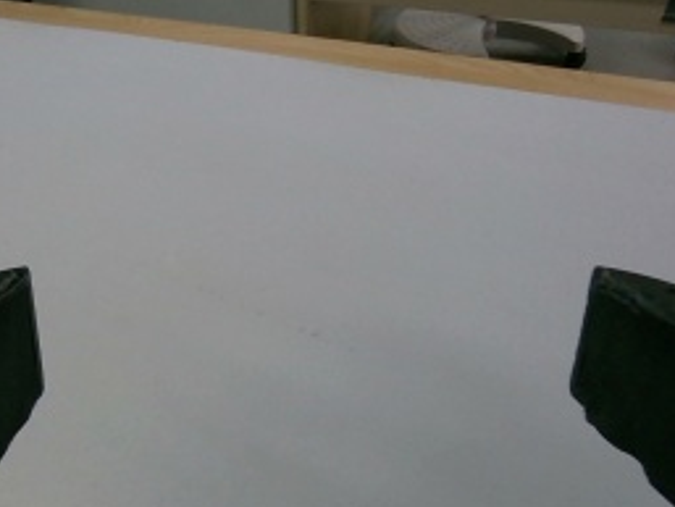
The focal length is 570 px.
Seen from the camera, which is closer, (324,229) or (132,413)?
(132,413)

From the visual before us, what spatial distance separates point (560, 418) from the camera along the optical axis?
188 millimetres

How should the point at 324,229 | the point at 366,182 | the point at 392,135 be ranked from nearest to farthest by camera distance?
the point at 324,229, the point at 366,182, the point at 392,135

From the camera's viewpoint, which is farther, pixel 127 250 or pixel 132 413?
pixel 127 250

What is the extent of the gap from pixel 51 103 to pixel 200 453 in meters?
0.282

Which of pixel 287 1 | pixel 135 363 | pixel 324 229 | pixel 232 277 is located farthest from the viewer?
pixel 287 1

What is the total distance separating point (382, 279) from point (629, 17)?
1.278m

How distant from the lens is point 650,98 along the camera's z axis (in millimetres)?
407

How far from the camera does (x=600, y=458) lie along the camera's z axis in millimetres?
179

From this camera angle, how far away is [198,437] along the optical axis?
0.574 feet

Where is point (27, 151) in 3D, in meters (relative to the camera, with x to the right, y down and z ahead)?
(-0.178, -0.059, 0.307)

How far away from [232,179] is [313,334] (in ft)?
0.366

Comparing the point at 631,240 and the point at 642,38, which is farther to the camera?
the point at 642,38

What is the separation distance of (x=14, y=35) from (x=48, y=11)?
12.5 cm

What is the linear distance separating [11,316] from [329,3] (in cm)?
162.0

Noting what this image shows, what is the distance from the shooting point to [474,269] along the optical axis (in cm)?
24.0

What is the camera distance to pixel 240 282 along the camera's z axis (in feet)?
0.754

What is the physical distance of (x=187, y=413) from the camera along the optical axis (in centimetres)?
18.1

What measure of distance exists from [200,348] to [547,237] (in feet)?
0.505

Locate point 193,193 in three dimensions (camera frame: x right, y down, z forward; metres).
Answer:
(-0.072, -0.030, 0.277)

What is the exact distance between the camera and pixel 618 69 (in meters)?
1.837

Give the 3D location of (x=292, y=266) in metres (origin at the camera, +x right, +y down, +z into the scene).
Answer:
(-0.019, 0.005, 0.238)

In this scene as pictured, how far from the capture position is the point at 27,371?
0.082 m
